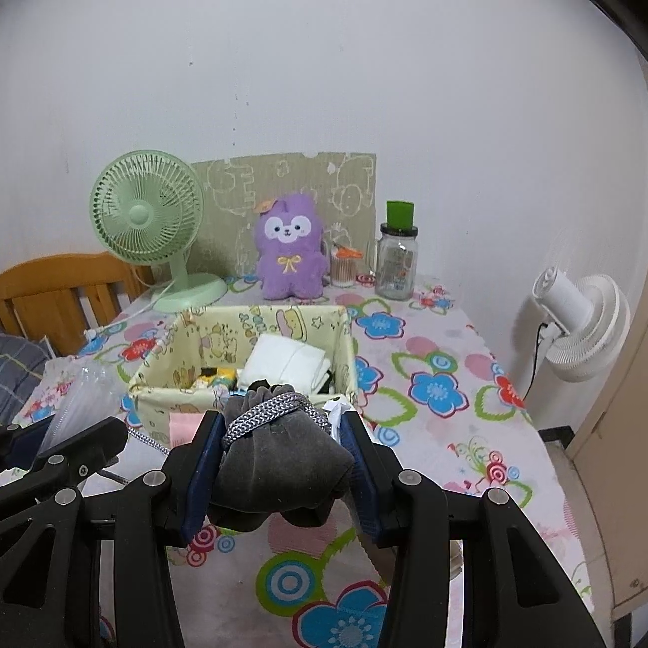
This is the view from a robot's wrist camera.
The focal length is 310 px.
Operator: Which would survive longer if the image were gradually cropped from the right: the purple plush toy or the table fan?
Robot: the table fan
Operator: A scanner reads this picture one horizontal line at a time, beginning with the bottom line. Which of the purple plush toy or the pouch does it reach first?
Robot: the pouch
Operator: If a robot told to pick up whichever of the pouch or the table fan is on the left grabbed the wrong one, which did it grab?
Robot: the pouch
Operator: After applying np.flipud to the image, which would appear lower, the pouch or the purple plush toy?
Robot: the purple plush toy
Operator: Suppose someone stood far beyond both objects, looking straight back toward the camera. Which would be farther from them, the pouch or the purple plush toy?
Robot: the pouch
